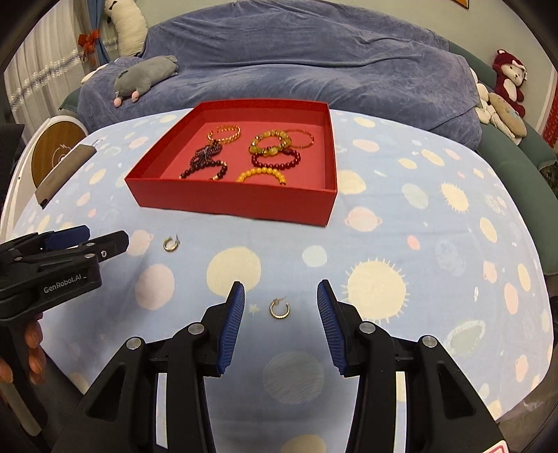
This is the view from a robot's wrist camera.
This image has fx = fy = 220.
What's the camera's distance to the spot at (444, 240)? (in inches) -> About 8.5 in.
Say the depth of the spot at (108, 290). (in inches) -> About 7.0 in.
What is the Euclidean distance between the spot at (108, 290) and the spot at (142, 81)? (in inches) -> About 44.5 in.
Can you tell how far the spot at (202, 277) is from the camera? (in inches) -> About 7.6 in.
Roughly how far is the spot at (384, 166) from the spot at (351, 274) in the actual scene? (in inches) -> About 7.7 in.
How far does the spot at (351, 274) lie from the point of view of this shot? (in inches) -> About 7.7 in.
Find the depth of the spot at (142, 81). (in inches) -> About 28.5 in.
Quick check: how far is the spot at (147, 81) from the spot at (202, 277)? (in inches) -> About 46.3 in.
